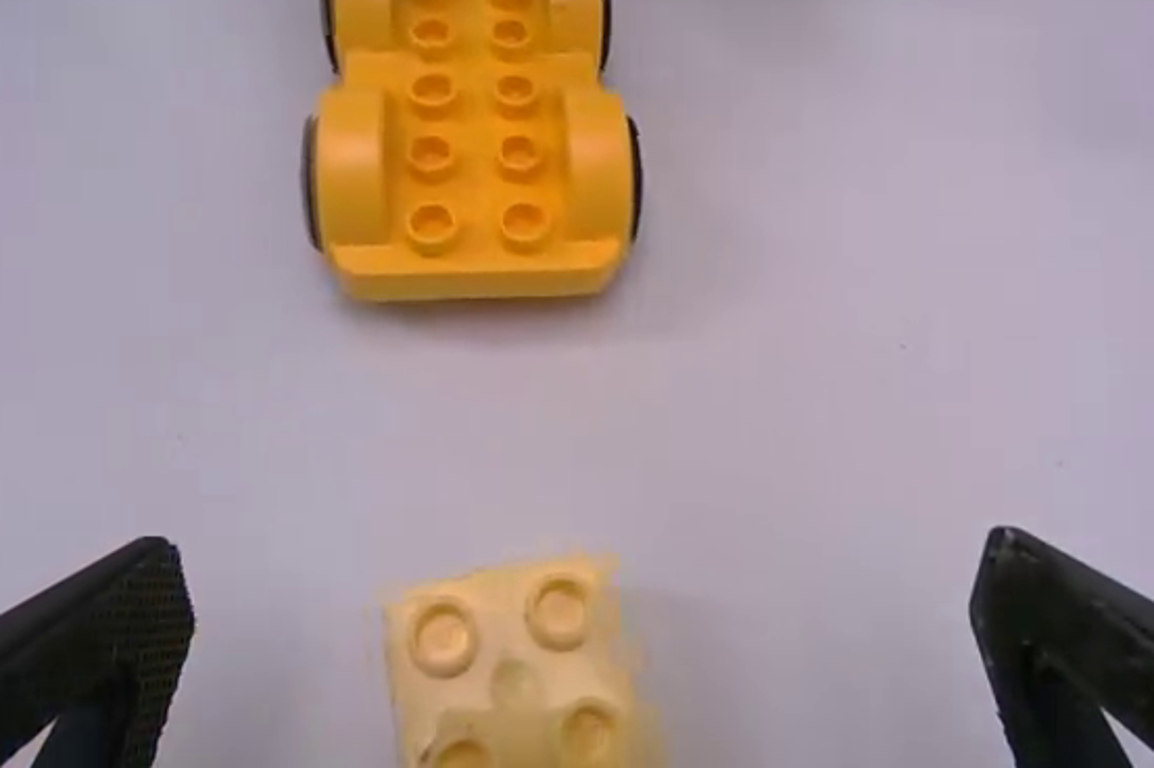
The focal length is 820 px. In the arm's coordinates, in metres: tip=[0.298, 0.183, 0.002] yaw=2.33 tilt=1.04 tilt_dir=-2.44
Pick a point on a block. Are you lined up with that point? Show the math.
Block: pixel (520, 668)
Going straight down, the gripper lands at: (562, 618)
Error right in the picture ≈ -0.006 m
Error up in the picture ≈ -0.006 m
Picture right, in the arm's axes = (cos(yaw), sin(yaw)) = (cos(2.33), sin(2.33)) = (-0.688, 0.725)
Picture up, in the arm's axes = (-sin(yaw), cos(yaw)) = (-0.725, -0.688)
Move = error right × picture right + error up × picture up = -0.006 × (-0.688, 0.725) + (-0.006) × (-0.725, -0.688) = (0.008, 0.000) m
Goal = tip + move = (0.298, 0.183) + (0.008, 0.000) = (0.306, 0.183) m
Distance to move = √(0.008² + 0.000²) = 0.008 m
Lined up (within 0.02 m)? 0.008 < 0.02, so yes
